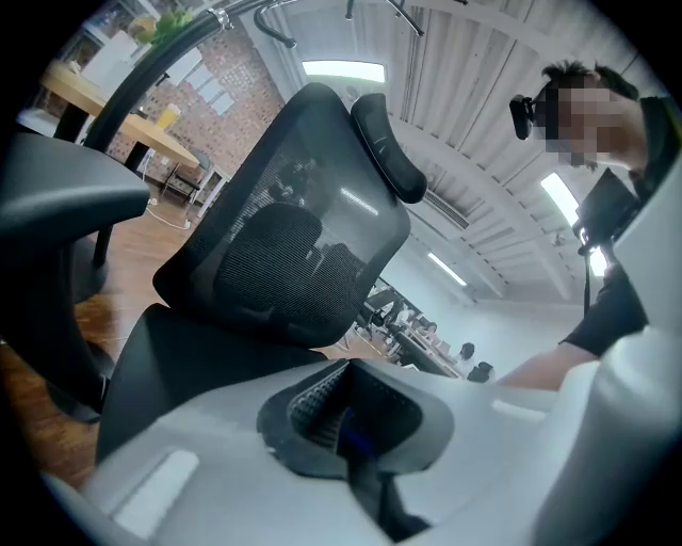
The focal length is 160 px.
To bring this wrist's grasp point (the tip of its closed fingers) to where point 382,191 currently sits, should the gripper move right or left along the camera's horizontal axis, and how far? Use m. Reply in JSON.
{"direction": "right", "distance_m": 0.097}

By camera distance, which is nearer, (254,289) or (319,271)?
(254,289)

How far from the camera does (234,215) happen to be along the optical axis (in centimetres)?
21.0

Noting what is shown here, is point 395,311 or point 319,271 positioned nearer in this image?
point 319,271

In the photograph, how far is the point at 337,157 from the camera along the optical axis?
0.30 metres

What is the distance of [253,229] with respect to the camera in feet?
0.78

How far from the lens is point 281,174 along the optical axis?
238 mm

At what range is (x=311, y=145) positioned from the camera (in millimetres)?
254

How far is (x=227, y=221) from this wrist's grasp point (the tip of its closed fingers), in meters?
0.25

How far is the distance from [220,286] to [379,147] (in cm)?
49.5

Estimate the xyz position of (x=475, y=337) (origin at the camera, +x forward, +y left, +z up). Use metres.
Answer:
(2.864, -2.921, -1.388)

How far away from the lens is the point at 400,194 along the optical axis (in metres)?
0.45

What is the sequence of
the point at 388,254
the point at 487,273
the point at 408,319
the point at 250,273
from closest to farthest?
the point at 250,273 < the point at 388,254 < the point at 487,273 < the point at 408,319

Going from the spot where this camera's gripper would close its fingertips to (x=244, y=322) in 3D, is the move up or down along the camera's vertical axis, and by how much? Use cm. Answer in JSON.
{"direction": "down", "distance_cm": 4.8}

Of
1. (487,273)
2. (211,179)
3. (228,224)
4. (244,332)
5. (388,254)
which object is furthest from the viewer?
(487,273)

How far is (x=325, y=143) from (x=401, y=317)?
3.93m

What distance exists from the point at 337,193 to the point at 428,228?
339.7 cm

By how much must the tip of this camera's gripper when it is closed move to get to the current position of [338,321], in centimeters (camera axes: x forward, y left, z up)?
(33.0, 2.5, -7.6)

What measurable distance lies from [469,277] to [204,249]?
458.2 centimetres

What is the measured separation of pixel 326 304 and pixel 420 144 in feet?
8.27

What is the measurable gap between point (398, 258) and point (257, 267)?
4298mm

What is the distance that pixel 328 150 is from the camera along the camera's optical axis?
0.924 feet

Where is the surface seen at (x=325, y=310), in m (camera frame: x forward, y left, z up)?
(0.403, 0.048, -0.091)

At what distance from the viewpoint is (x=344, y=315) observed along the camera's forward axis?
445 mm

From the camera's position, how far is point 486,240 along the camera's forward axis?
2.39 metres

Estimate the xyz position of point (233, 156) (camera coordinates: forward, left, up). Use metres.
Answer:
(2.024, 1.862, 2.010)

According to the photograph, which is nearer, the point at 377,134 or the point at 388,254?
the point at 377,134
